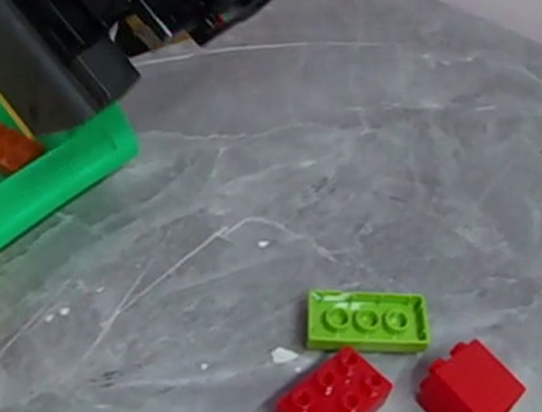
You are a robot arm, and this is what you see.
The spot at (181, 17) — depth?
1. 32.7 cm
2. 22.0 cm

2

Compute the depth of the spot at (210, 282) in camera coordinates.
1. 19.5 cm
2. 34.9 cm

2

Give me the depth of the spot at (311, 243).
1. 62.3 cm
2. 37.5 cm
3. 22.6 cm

2

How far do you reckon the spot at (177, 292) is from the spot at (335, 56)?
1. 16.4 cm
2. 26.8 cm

2

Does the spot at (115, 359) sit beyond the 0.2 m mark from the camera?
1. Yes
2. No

1

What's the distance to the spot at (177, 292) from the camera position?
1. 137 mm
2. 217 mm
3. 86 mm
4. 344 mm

4

